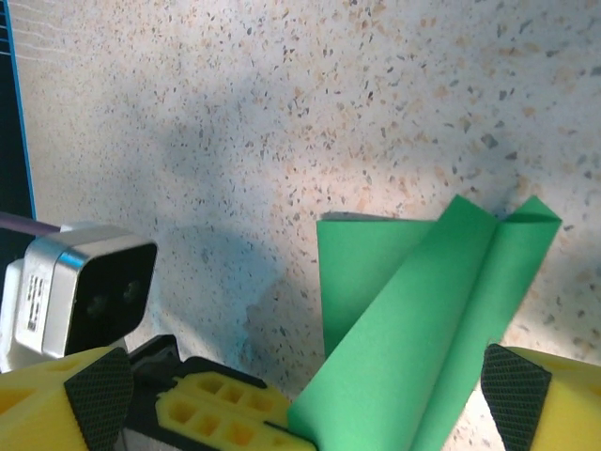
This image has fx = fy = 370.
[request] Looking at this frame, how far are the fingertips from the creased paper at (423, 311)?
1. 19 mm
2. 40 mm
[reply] 2
